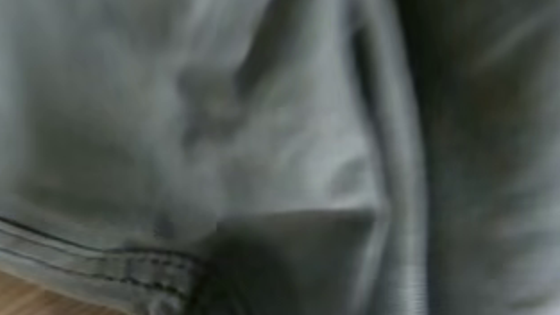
Prompt: Please tell me the depth of the point at (229, 126) as seen from the camera. Report lengths in mm. No need to be exact.
Response: 130

Prompt: how far is the point at (244, 83) from the point at (118, 2) in real life
Report lengths in mm. No need to be exact.
Response: 32

Prompt: Estimate the distance between the camera and the point at (79, 246). Report lengths in mm. No need to be exact.
Response: 128

Prompt: distance camera the point at (220, 111)
Report lengths in mm. No need to be exact.
Response: 130

Prompt: Checking: how far is the point at (244, 83) from my camera right now, in mm? No need to be exact.
Response: 129

Prompt: Now find how far the point at (220, 111) is from the point at (203, 265). Report lengths in mm. No need to be exact.
Response: 36

